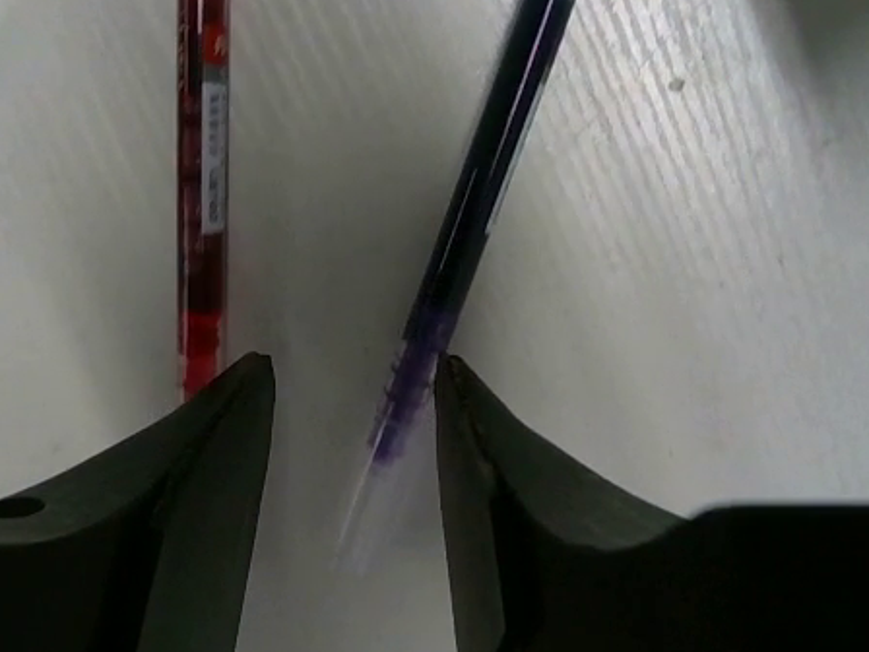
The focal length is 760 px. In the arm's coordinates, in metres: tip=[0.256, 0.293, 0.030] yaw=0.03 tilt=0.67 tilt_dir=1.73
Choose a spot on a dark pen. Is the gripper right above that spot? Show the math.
Dark pen: at (491, 183)
Going straight down, the gripper lands at: (362, 349)
Error right in the image: about 0.026 m
Error up in the image: about 0.037 m
Image right, in the arm's axes = (cos(yaw), sin(yaw)) = (cos(0.03), sin(0.03)) = (1.000, 0.030)
Image up, in the arm's axes = (-sin(yaw), cos(yaw)) = (-0.030, 1.000)
Move = error right * image right + error up * image up = 0.026 * (1.000, 0.030) + 0.037 * (-0.030, 1.000) = (0.025, 0.038) m
New position = tip + move = (0.256, 0.293) + (0.025, 0.038) = (0.281, 0.331) m
Distance to move = sqrt(0.025^2 + 0.038^2) = 0.045 m
Lined up (within 0.02 m)? 0.045 >= 0.02, so no
